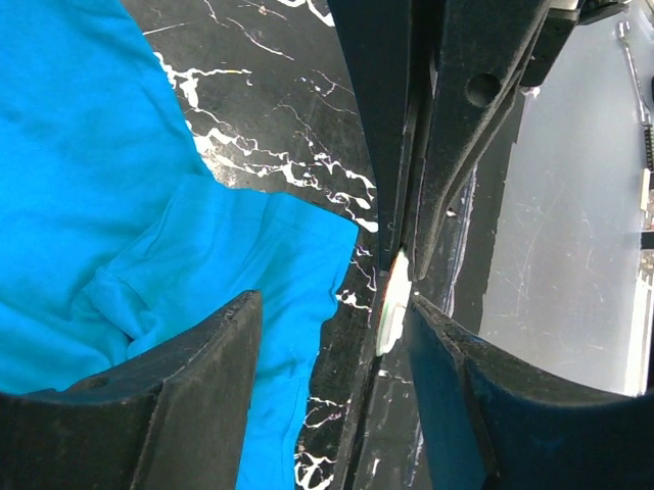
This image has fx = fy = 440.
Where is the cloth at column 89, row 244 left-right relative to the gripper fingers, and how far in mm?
Left by 135 millimeters
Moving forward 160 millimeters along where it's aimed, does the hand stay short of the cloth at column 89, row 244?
No
